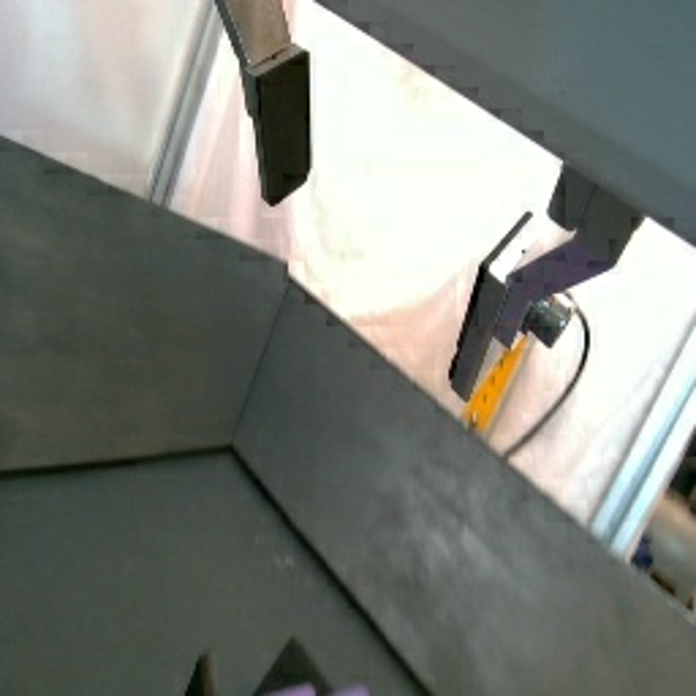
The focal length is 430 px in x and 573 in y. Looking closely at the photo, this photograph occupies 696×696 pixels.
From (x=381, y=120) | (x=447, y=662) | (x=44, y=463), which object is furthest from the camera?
(x=381, y=120)

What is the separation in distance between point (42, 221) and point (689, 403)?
0.65 meters

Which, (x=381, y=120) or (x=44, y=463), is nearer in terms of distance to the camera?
(x=44, y=463)

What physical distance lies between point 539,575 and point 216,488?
0.33 meters

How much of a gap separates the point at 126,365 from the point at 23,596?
178 millimetres

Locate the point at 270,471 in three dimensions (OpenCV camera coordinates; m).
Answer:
(-0.079, 0.103, 0.485)

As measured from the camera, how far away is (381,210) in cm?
70.2

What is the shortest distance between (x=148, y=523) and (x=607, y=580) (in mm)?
432

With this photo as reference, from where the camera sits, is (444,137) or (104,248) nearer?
(104,248)

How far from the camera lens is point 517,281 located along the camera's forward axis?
10.1cm

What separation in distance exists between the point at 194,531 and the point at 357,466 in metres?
0.18

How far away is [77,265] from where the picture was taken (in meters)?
0.38

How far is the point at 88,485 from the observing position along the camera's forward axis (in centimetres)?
35.8

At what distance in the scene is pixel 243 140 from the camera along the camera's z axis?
87.4cm

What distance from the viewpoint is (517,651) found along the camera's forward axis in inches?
15.06

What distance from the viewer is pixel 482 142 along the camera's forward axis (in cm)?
64.6

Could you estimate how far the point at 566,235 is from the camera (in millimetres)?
95

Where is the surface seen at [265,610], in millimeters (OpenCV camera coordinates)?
(-63, 164, 357)

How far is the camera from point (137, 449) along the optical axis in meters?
0.41

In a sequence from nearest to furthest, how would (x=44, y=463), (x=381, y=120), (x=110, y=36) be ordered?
1. (x=44, y=463)
2. (x=381, y=120)
3. (x=110, y=36)

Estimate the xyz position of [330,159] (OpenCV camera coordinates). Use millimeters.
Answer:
(-16, -254, 752)

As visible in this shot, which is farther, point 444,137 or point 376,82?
point 376,82

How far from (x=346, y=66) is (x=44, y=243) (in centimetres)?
56.9
